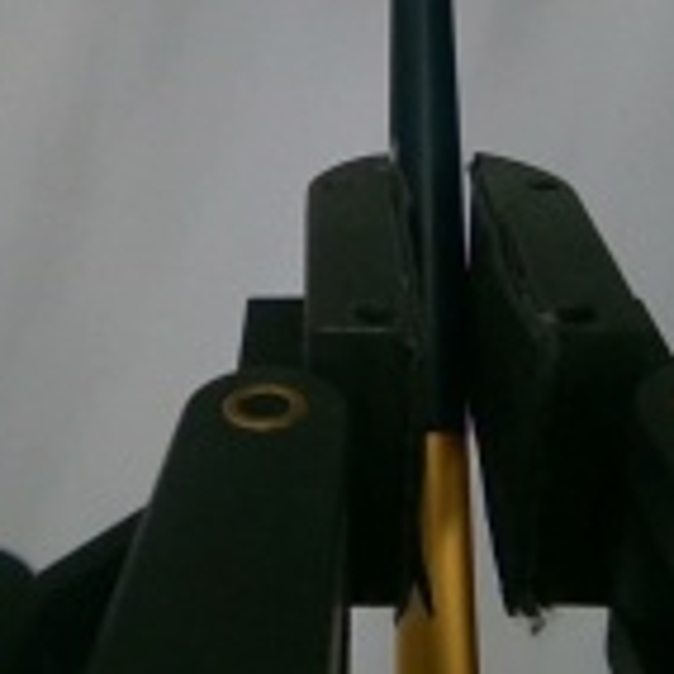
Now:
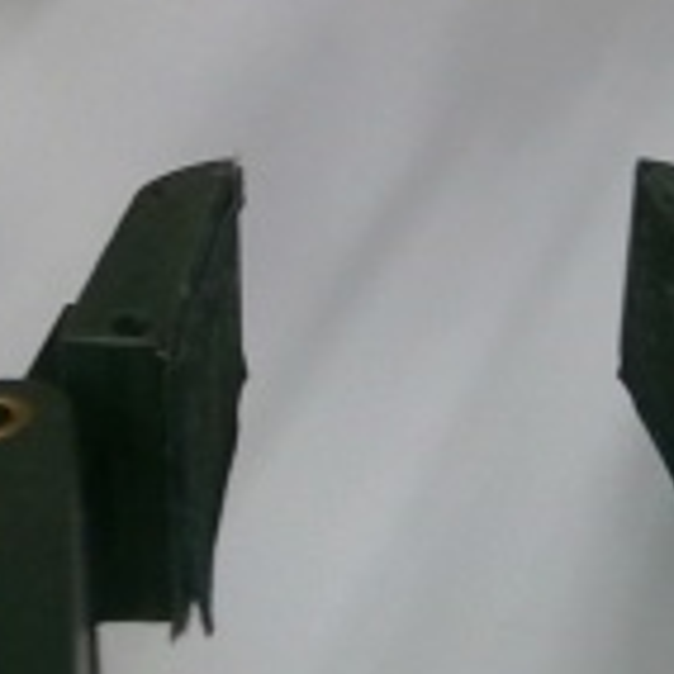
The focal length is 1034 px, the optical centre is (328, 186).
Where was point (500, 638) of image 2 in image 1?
hidden
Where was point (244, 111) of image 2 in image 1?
out of view
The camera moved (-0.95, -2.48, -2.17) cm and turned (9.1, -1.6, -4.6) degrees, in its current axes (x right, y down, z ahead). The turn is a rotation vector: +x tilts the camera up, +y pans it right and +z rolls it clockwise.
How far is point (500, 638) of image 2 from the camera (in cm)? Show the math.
Same point in image 1: hidden, so can't triangulate
Depth ~ 21.0 cm
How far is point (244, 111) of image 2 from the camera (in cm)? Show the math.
Same point in image 1: out of view, so can't triangulate
Depth ~ 26.4 cm
